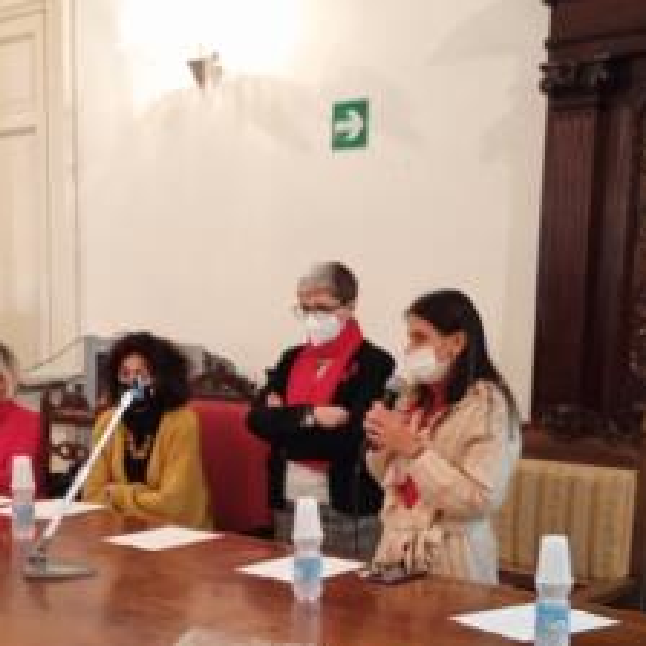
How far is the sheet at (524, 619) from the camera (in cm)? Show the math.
Edges: (454, 619), (617, 624)
Actual size ≈ 35.2 cm
Size in the image = sqrt((617 - 454)^2 + (624 - 619)^2) = 163 px
Focal length ≈ 1170 px
Distance = focal length * actual size / size in the image = 1170 * 35.2 / 163 = 252.7 cm
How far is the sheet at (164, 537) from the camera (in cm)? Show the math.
Edges: (106, 540), (221, 535)
Actual size ≈ 34.1 cm
Size in the image = sqrt((221 - 106)^2 + (540 - 535)^2) = 115 px
Distance = focal length * actual size / size in the image = 1170 * 34.1 / 115 = 346.9 cm
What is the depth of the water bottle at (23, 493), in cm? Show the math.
Edges: (22, 455), (22, 543)
Actual size ≈ 26.2 cm
Size in the image = 543 - 455 = 88 px
Distance = focal length * actual size / size in the image = 1170 * 26.2 / 88 = 348.3 cm
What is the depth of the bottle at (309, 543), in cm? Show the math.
Edges: (307, 496), (307, 604)
Actual size ≈ 25.1 cm
Size in the image = 604 - 496 = 108 px
Distance = focal length * actual size / size in the image = 1170 * 25.1 / 108 = 271.9 cm
